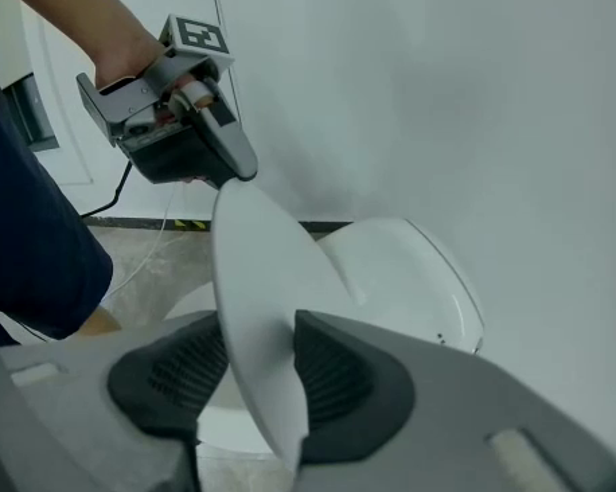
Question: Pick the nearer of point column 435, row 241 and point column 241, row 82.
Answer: point column 435, row 241

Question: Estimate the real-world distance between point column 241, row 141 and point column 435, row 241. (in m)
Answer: 0.384 m

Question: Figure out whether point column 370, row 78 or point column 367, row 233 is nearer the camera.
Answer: point column 367, row 233

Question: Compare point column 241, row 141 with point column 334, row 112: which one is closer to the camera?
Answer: point column 241, row 141

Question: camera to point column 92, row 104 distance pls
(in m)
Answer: 0.077 m

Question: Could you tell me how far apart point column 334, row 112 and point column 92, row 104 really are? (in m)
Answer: 0.783 m

